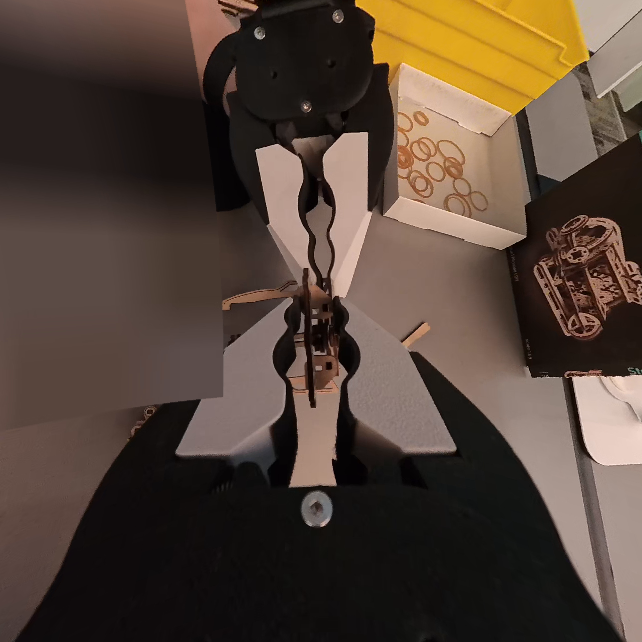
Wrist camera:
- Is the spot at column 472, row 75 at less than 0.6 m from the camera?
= yes
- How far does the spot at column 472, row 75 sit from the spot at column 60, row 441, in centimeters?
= 53.1
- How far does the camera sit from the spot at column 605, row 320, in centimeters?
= 24.1
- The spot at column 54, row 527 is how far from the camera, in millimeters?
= 165
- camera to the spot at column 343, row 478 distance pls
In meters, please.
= 0.222
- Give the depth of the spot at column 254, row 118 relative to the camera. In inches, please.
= 5.8
